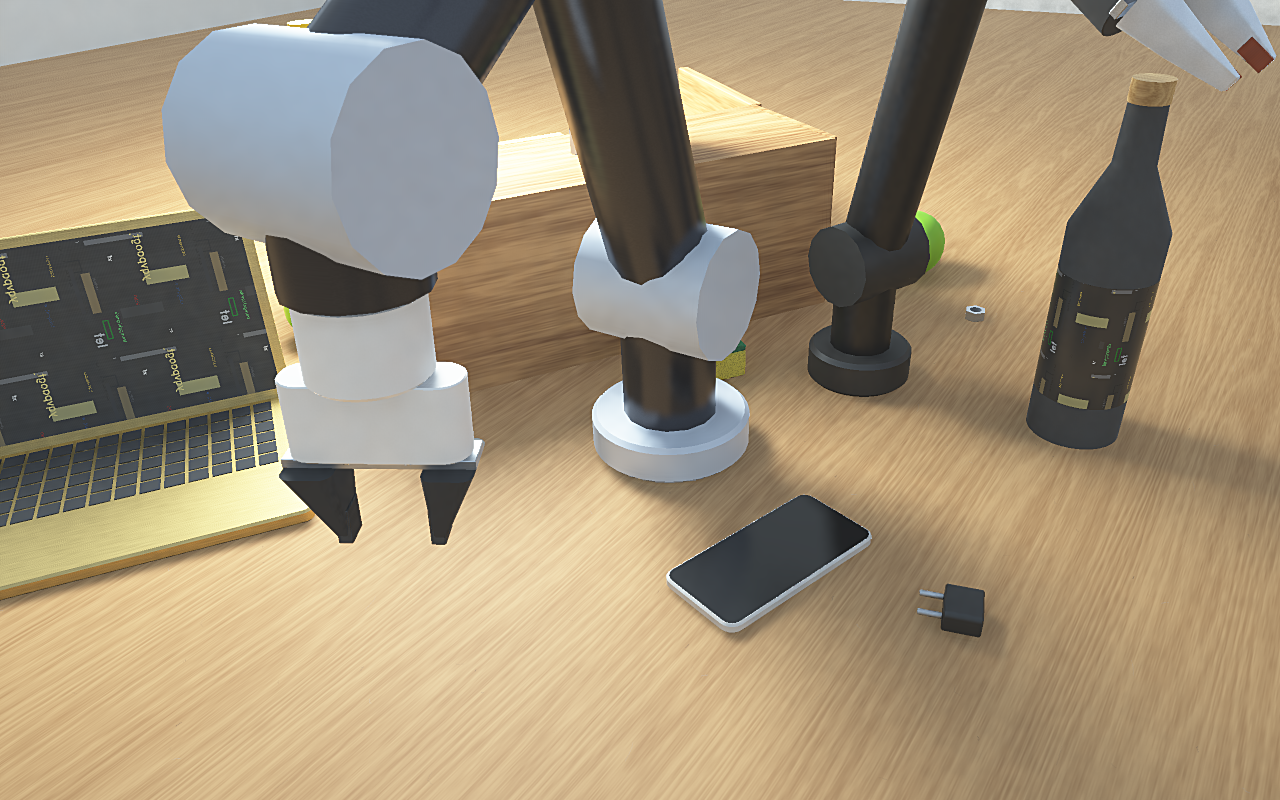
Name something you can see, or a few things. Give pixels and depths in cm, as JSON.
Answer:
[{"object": "laptop", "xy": [135, 398], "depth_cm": 86.0}, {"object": "nut", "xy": [975, 313], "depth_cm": 101.0}]

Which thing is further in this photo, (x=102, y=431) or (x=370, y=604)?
(x=102, y=431)

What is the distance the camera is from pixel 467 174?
1.468 feet

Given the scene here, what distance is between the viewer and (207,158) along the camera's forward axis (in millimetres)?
421

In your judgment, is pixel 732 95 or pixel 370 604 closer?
pixel 370 604

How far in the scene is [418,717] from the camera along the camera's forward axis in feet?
1.907

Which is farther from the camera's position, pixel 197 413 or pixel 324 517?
pixel 197 413

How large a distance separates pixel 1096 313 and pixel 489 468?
51.4 cm

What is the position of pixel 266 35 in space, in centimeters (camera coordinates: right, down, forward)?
(-17.0, -16.6, 42.6)

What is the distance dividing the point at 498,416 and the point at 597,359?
138 mm

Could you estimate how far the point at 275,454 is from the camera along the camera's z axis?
0.818 meters

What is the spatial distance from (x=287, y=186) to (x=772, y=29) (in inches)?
95.18

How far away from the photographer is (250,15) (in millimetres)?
3048

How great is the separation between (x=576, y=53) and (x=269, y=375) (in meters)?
0.490

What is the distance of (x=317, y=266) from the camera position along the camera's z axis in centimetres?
43.5

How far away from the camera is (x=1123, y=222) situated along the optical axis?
2.318ft

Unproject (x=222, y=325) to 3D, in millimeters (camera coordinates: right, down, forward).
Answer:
(-390, -70, 871)

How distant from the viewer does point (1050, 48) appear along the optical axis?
7.287 feet
